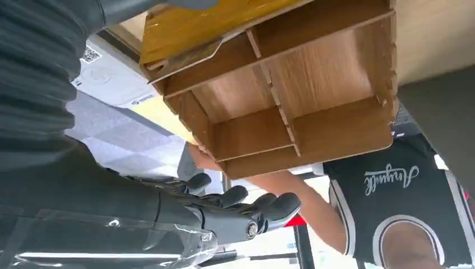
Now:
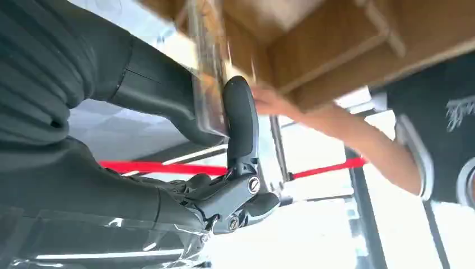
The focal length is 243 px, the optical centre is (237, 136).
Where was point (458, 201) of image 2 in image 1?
[375, 259]
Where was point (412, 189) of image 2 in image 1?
[339, 246]
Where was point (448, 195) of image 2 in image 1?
[368, 254]
